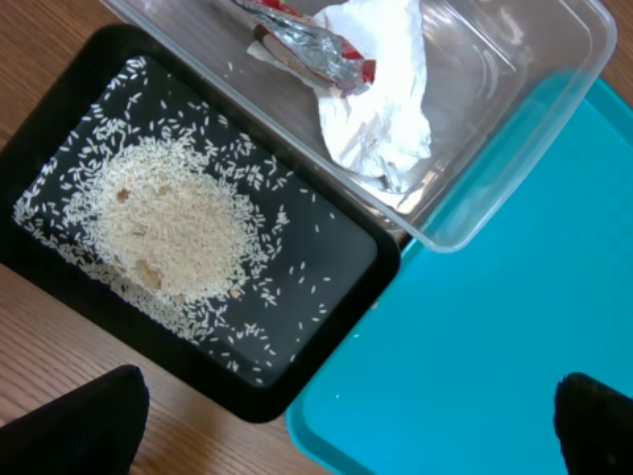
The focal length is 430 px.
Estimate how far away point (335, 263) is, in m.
0.366
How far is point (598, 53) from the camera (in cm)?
26.8
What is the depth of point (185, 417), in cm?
37.0
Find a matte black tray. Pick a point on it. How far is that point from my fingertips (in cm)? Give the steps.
Where the fingertips would meet: pixel (349, 390), depth: about 9.5 cm
Matte black tray: pixel (119, 44), depth: about 31.7 cm
Forward = object depth - fingertip depth = 31.7 - 9.5 = 22.2 cm
Right of the fingertips: about -17.4 cm
Down from the fingertips: about -17.9 cm
Distance = sqrt(forward^2 + right^2 + down^2) = sqrt(22.2^2 + (-17.4)^2 + (-17.9)^2) = 33.4 cm
